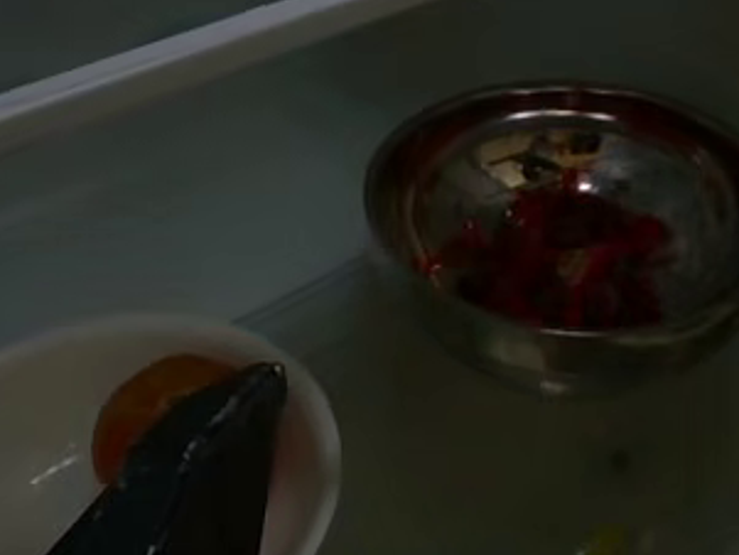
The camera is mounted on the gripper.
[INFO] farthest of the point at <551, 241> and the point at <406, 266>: the point at <551, 241>
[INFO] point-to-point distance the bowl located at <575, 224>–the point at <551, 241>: 1.5 cm
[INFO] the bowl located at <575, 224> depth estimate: 46.0 cm
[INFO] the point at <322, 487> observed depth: 35.5 cm
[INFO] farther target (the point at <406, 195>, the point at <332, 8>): the point at <406, 195>
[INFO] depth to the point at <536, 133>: 46.8 cm
